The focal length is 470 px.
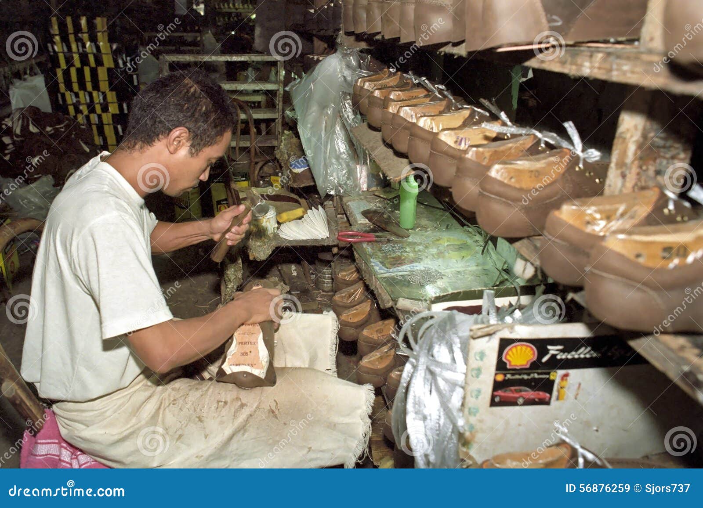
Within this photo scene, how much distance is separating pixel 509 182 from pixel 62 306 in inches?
68.2

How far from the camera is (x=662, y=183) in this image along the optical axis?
3.70ft

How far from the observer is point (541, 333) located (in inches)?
51.3

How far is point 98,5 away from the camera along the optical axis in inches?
331

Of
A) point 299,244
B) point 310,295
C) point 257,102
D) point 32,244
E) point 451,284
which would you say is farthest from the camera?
point 257,102

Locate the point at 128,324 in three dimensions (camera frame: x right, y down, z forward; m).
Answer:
(-0.77, 0.24, 1.64)

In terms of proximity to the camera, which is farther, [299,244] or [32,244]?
[32,244]

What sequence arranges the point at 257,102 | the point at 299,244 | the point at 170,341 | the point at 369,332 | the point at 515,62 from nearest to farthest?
1. the point at 515,62
2. the point at 170,341
3. the point at 369,332
4. the point at 299,244
5. the point at 257,102

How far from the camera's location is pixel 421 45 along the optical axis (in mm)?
2039

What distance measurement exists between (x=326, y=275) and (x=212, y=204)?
1853mm

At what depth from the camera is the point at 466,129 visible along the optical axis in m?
1.68

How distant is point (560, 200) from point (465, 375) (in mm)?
591

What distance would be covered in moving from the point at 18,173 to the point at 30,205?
0.61 metres

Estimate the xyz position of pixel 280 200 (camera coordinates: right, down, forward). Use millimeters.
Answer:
(-689, -524, 4625)

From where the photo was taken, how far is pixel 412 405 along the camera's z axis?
1.63m

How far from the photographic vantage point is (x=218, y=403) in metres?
2.15

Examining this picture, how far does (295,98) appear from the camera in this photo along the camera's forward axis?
488 centimetres

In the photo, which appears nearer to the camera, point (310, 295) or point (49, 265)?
point (49, 265)

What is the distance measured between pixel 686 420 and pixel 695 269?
37.7 inches

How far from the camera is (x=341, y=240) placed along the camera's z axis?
357 cm

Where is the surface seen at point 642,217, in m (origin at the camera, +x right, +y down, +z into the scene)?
(0.62, -0.08, 1.01)

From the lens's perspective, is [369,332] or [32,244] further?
[32,244]
